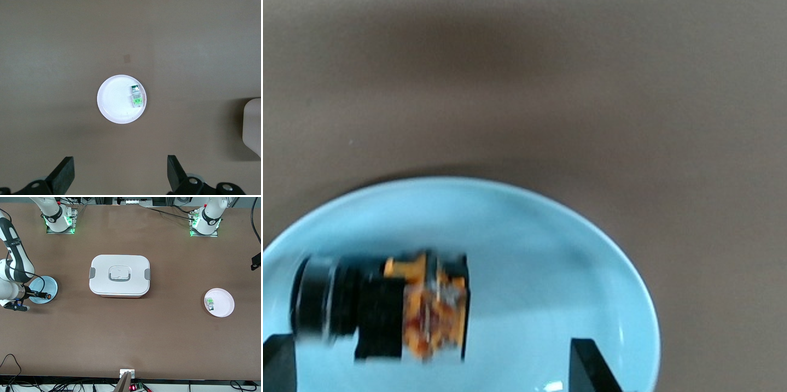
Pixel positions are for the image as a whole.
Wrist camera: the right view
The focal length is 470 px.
Along the gripper's axis, how far is the orange switch located at (396,305) ahead of the jaws? Approximately 1.5 centimetres
Do you need to move left to be aligned with the orange switch located at (396,305)? Reply YES or NO. YES
Looking at this wrist-camera photo, should the end effector go up or down to be pointed right at the orange switch located at (396,305)? Up
